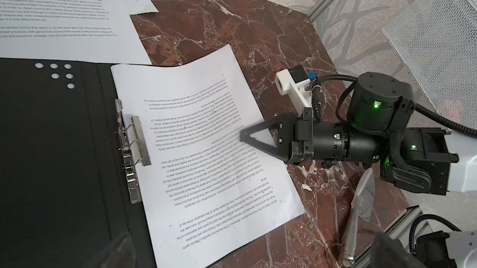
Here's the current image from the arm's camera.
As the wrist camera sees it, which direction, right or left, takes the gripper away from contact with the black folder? Right
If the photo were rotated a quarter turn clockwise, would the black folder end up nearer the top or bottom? Top
